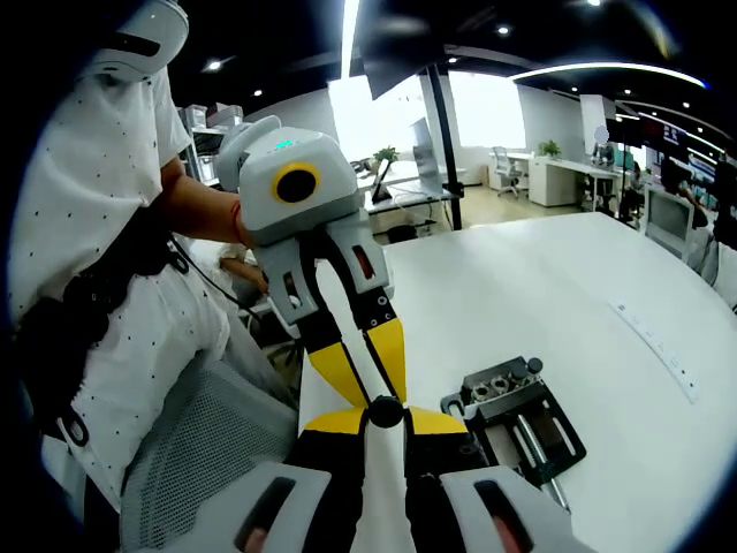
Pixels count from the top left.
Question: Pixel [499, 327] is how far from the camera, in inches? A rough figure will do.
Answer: Somewhere near 14 in.

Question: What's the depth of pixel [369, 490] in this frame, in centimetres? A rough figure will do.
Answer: It's about 19 cm away.

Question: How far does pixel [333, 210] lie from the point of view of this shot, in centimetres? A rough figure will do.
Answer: Approximately 15 cm.

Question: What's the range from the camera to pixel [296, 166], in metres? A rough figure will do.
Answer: Maybe 0.11 m.

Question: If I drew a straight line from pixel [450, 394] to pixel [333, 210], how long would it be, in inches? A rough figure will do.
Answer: Roughly 10 in.

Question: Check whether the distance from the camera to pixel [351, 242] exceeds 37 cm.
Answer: no

